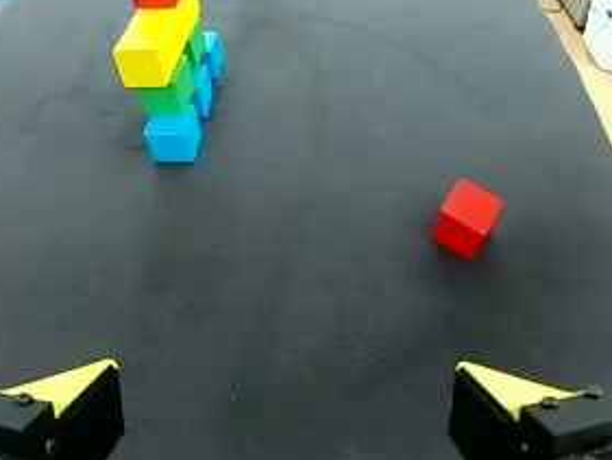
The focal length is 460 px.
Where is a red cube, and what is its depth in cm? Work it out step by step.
Location: (464, 223)
Edge pixels: (448, 247), (482, 190)
Apparent size = sqrt((482 - 448)^2 + (247 - 190)^2) = 66 px
Physical size ≈ 3.9 cm
Depth = focal length * physical size / apparent size = 460 * 3.9 / 66 = 27.2 cm
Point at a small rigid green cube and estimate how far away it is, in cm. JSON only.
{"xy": [168, 99], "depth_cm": 29.0}
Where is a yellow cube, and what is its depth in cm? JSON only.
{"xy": [149, 49], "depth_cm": 25.6}
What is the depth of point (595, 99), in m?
1.46
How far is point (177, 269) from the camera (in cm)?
27.0
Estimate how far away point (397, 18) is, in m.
0.42
